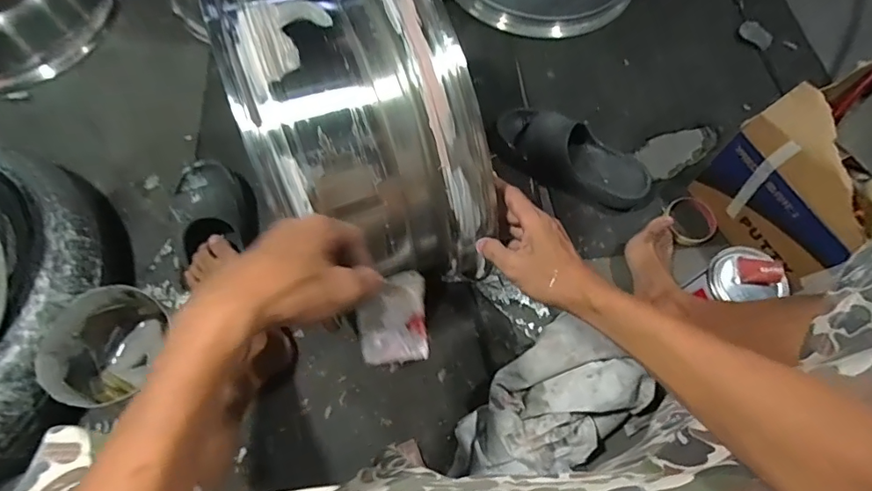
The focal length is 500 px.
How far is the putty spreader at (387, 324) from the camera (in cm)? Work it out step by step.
Edge pixels: (394, 275), (394, 364)
True span ≈ 7.2 cm
Span in the image = 364 − 275 = 89 px
Depth = focal length × true span ÷ span in the image = 500 × 7.2 ÷ 89 = 40.4 cm
